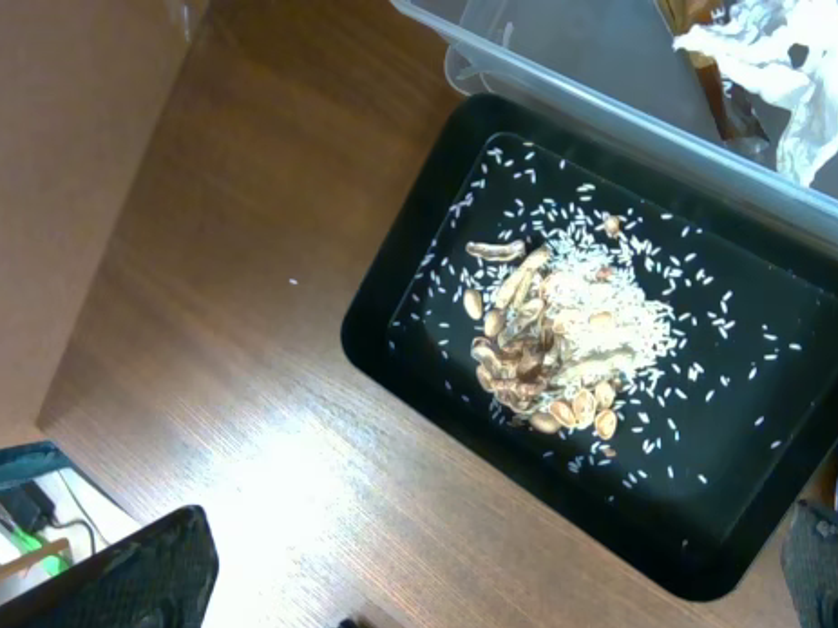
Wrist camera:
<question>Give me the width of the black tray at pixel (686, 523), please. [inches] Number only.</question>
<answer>11.1</answer>
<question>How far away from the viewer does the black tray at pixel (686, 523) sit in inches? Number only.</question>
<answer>13.4</answer>
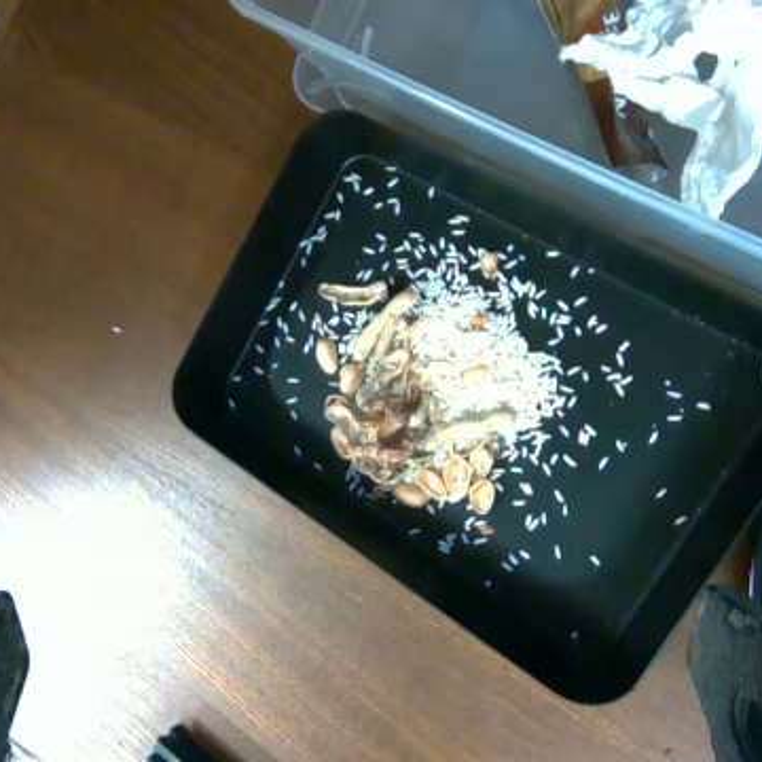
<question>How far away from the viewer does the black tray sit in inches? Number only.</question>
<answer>13.4</answer>
